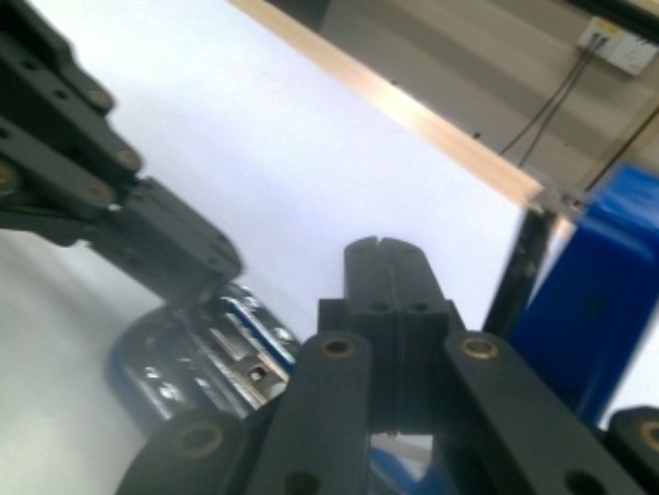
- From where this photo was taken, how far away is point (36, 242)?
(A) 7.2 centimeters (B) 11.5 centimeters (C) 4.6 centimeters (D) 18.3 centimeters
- (D) 18.3 centimeters
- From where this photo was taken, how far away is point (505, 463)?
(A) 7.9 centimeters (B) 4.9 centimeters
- (B) 4.9 centimeters
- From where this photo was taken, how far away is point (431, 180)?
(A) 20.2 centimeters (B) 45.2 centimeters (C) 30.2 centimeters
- (C) 30.2 centimeters
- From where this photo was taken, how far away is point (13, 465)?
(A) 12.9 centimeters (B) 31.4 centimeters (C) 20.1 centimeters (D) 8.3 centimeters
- (A) 12.9 centimeters
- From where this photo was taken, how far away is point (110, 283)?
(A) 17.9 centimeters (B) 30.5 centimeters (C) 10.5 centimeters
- (A) 17.9 centimeters
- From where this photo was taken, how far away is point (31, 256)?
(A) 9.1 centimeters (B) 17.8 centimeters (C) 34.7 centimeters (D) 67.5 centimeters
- (B) 17.8 centimeters
